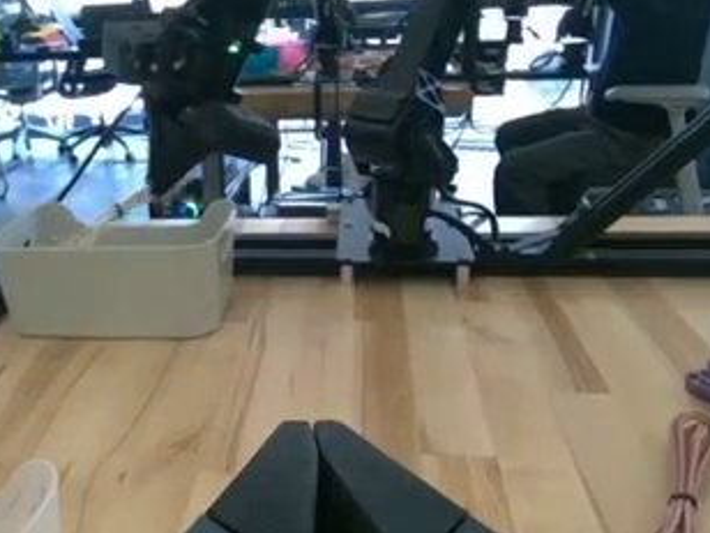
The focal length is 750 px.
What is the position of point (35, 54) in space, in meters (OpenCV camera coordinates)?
(-1.489, -0.992, 3.389)

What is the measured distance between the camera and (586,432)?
48.8 cm

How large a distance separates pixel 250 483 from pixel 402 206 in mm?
653

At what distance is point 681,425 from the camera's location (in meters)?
0.48

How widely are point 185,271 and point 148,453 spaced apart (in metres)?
0.17

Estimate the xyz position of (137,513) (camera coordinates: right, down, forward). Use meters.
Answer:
(-0.122, 0.139, 0.398)

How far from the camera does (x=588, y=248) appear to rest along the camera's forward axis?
0.74 metres

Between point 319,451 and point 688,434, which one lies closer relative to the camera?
point 319,451

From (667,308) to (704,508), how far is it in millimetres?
275

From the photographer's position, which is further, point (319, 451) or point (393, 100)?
point (393, 100)

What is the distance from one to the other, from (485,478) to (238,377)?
0.20 metres

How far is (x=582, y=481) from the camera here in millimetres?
439

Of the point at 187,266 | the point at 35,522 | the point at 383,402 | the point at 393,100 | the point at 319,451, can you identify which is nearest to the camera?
the point at 319,451

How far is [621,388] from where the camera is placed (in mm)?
540

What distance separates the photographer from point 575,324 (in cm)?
63.8

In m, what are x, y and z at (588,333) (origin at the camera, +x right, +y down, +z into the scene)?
(0.183, 0.055, 0.624)

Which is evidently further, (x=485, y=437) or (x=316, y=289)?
(x=316, y=289)

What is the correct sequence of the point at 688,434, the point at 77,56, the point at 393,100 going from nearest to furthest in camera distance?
the point at 688,434 < the point at 393,100 < the point at 77,56

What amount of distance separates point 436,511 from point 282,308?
593mm

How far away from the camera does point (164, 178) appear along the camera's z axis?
59.3cm

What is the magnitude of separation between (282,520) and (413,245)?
670 mm

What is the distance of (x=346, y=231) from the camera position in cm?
76.4

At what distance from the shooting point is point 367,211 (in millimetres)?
783
